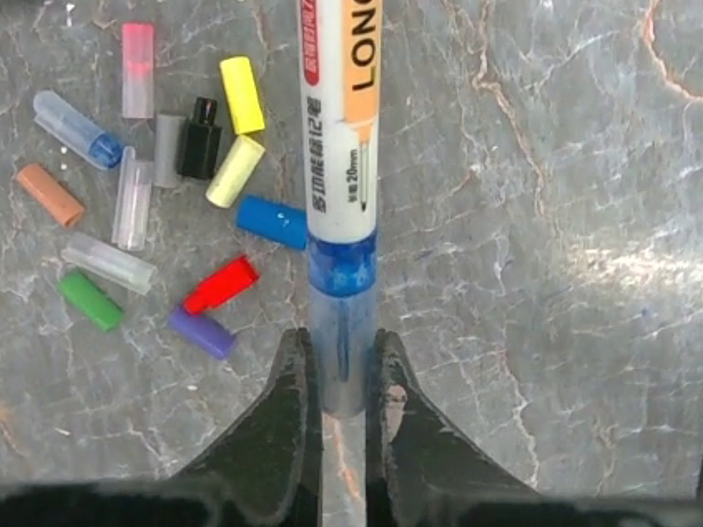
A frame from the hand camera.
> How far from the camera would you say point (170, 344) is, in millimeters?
332 mm
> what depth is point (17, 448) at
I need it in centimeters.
35.5 cm
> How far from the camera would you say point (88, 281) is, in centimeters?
32.8 cm
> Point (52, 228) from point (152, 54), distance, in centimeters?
9.4 cm
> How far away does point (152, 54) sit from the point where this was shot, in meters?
0.298 m
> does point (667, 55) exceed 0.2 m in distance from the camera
yes
